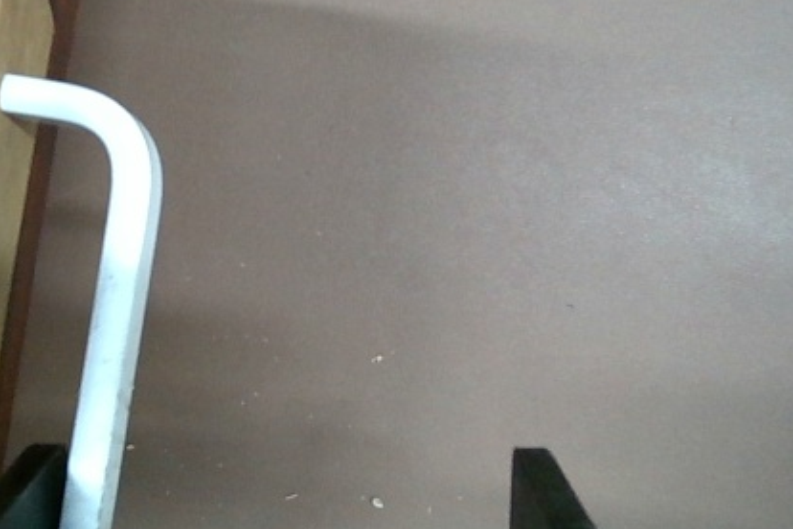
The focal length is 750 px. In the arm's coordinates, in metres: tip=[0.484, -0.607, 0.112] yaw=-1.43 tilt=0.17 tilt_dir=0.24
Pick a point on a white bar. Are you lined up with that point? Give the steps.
White bar: pixel (110, 349)
Where the gripper would land: (318, 393)
Error right in the picture ≈ -0.031 m
Error up in the picture ≈ 0.034 m
Picture right, in the arm's axes = (cos(yaw), sin(yaw)) = (cos(-1.43), sin(-1.43)) = (0.140, -0.990)
Picture up, in the arm's axes = (-sin(yaw), cos(yaw)) = (0.990, 0.140)
Move = error right × picture right + error up × picture up = -0.031 × (0.140, -0.990) + 0.034 × (0.990, 0.140) = (0.029, 0.035) m
Target = tip + move = (0.484, -0.607) + (0.029, 0.035) = (0.513, -0.572) m
Distance to move = √(0.029² + 0.035²) = 0.045 m
Lined up (within 0.02 m)? 0.045 ≥ 0.02, so no
